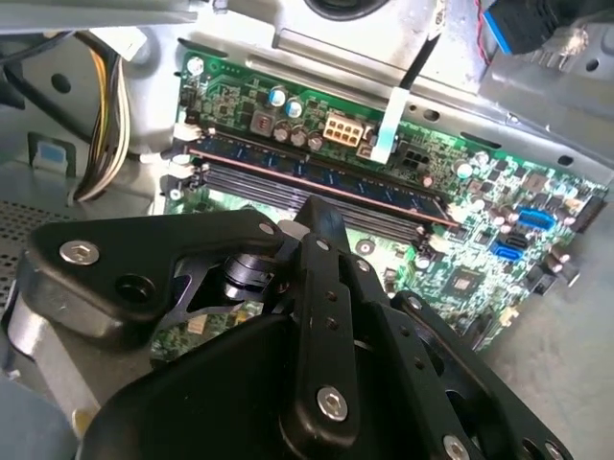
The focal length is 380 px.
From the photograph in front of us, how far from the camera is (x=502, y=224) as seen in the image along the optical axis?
21.7 cm

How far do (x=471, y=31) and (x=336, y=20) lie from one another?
70mm

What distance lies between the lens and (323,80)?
7.79 inches

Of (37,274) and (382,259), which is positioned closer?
(37,274)

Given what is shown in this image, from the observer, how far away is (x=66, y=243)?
69 mm

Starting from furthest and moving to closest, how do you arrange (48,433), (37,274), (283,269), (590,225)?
(590,225) → (48,433) → (283,269) → (37,274)

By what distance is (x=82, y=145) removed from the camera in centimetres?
21.8

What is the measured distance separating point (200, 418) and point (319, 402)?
0.062 feet

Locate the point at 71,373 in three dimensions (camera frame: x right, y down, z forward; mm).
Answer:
(-39, 24, 62)

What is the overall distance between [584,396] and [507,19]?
0.636 ft

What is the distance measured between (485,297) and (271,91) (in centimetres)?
19.2

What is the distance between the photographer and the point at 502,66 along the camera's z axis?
18.0cm

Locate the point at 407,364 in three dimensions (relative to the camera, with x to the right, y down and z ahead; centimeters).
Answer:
(2.1, 2.8, 7.9)

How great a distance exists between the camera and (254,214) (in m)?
0.119

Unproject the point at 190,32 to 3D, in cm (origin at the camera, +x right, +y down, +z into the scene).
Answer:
(-5.8, -9.8, 18.7)

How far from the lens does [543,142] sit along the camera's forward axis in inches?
8.34

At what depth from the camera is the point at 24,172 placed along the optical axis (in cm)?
21.6

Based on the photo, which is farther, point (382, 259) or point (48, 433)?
point (382, 259)

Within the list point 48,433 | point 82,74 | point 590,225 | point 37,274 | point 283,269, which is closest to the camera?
point 37,274

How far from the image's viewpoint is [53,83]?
20.1 cm

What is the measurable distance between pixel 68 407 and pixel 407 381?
0.199 feet

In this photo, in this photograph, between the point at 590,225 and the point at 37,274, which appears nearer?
the point at 37,274

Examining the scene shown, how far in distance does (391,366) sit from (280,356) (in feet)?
0.078
